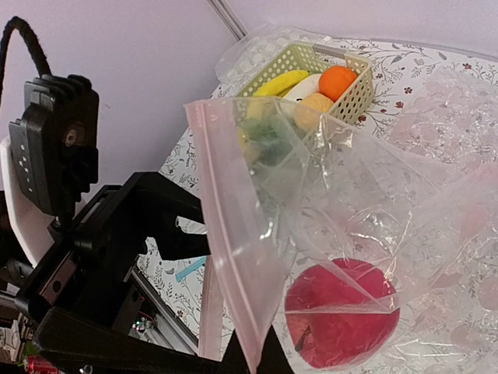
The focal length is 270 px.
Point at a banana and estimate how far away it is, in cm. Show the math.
Location: (282, 81)
Edges: (276, 76), (286, 93)
Span in pixels = √((286 - 276)² + (93 - 76)²) = 20 px
Physical span ≈ 3.8 cm
Distance from the camera = focal length × physical span / span in pixels = 270 × 3.8 / 20 = 51.3 cm
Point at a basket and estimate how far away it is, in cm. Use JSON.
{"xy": [354, 97], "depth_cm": 39.1}
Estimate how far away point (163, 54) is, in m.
0.626
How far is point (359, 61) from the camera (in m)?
0.390
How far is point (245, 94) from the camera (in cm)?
50.8
